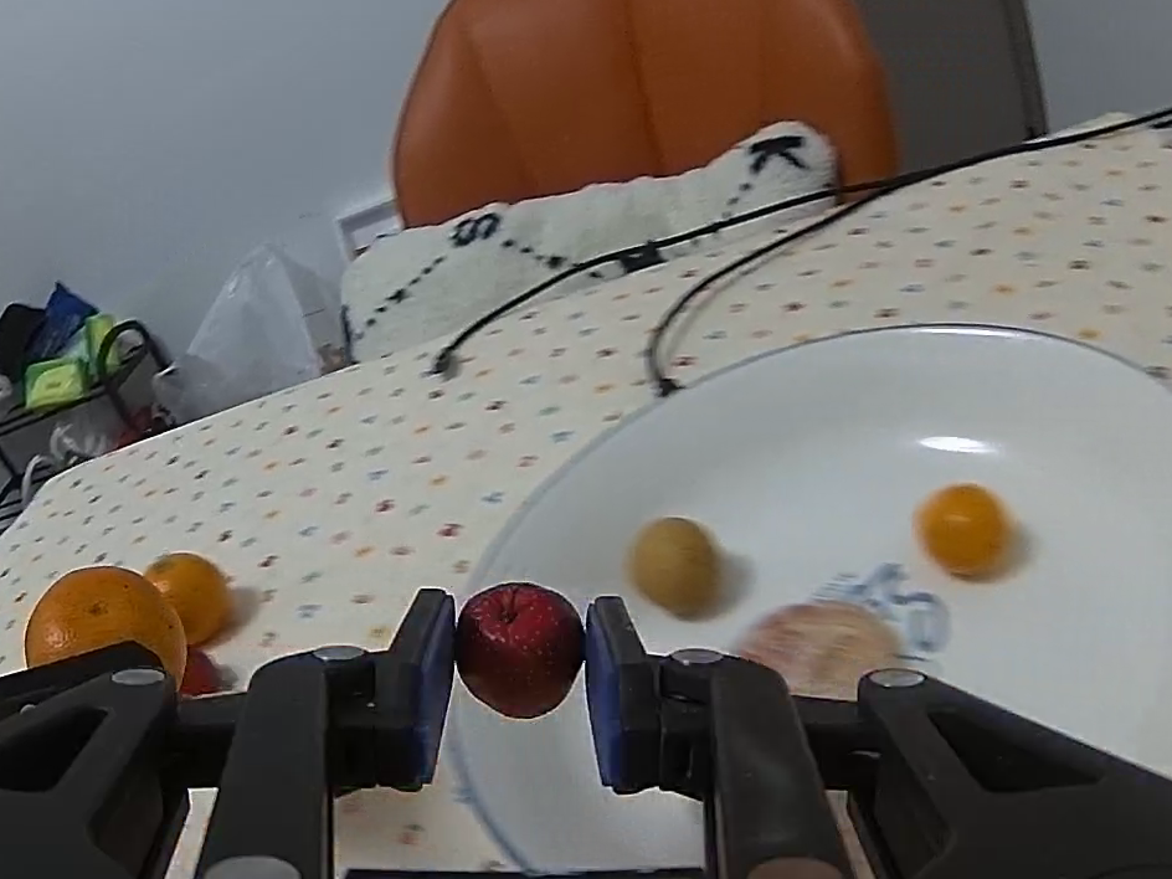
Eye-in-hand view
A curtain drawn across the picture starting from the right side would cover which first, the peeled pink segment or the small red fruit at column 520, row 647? the peeled pink segment
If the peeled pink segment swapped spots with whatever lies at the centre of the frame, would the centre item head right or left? right
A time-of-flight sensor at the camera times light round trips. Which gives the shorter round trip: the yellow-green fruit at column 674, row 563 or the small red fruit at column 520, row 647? the small red fruit
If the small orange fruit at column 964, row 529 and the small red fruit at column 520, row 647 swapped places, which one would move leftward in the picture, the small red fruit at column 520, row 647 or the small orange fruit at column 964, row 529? the small orange fruit
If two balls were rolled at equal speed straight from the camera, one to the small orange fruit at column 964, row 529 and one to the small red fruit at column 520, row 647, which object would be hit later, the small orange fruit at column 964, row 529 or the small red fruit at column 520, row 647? the small orange fruit
